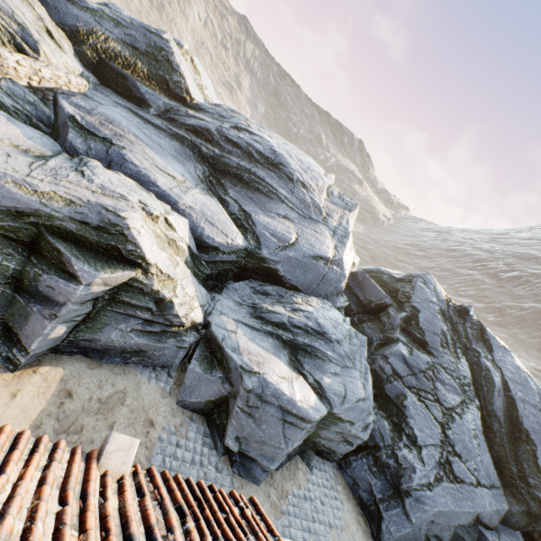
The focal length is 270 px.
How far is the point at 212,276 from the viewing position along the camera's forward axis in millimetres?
11078

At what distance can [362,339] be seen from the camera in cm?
1148

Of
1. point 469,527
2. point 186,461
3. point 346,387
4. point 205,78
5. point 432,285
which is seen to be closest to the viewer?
point 186,461

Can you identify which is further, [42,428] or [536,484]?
[536,484]

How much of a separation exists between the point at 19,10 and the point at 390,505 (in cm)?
2191

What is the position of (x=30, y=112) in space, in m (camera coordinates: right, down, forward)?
(-8.77, -5.78, 9.86)

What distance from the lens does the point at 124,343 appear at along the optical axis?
23.4 ft

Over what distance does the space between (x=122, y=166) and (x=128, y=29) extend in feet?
33.9

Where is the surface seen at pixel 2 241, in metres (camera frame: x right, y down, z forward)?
(-5.21, -0.57, 5.25)

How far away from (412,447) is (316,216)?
10.8 meters

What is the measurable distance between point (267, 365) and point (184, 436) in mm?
2833

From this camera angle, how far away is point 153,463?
6.23 m

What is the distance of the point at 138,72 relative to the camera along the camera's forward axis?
583 inches

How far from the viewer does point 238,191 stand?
13.1 meters

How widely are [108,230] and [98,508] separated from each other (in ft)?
16.8

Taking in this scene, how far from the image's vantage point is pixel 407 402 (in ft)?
35.5

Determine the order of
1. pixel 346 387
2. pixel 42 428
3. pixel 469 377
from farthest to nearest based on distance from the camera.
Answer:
pixel 469 377 > pixel 346 387 > pixel 42 428

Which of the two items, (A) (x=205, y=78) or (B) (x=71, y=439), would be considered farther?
(A) (x=205, y=78)

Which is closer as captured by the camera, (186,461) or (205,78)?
(186,461)

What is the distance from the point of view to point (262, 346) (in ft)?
29.1

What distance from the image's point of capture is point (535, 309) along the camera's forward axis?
63000 mm

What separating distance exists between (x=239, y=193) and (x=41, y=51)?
883 centimetres

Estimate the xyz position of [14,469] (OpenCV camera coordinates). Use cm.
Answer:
(-226, 176, 239)
